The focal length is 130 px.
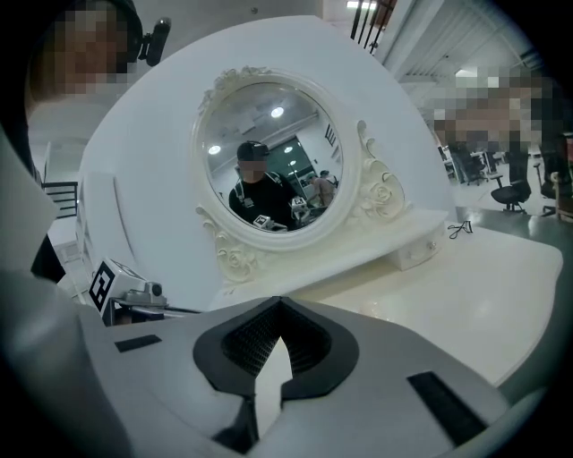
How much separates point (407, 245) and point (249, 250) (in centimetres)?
44.9

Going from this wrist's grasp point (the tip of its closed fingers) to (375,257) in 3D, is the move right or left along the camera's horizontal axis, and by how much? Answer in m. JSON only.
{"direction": "right", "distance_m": 0.208}

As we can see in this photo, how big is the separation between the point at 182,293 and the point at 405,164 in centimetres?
108.9

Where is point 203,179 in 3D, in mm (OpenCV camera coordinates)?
(-286, -172, 411)

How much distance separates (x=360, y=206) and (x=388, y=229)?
0.353 feet

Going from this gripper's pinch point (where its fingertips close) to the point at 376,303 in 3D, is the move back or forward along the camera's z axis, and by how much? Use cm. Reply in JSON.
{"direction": "forward", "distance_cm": 12.6}

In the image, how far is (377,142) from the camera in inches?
12.52

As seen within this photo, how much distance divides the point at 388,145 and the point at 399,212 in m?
0.211

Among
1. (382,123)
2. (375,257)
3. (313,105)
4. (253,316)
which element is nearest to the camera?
(253,316)

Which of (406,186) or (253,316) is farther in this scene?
(406,186)

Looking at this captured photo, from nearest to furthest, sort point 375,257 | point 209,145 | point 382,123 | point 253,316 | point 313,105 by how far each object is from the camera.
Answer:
1. point 253,316
2. point 375,257
3. point 382,123
4. point 313,105
5. point 209,145

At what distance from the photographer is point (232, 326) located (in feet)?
0.200

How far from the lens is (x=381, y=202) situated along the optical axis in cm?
34.6

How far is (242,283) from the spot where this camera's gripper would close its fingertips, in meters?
0.399

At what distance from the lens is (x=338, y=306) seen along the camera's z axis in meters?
0.290

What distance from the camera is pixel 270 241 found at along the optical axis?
407 mm

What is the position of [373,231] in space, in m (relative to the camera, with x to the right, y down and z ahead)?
(0.265, 0.007, 0.366)

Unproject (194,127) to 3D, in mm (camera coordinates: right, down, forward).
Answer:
(-337, -376, 371)

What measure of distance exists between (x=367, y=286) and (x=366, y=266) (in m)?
0.085

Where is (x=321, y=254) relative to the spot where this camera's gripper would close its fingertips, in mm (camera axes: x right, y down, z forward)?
(117, 25, 295)

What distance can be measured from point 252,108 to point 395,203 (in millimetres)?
624

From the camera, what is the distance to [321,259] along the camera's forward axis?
39.4cm

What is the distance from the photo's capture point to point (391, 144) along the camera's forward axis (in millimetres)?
315

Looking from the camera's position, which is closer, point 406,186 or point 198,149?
point 406,186

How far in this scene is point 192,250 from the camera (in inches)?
20.12

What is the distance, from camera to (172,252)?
20.79 inches
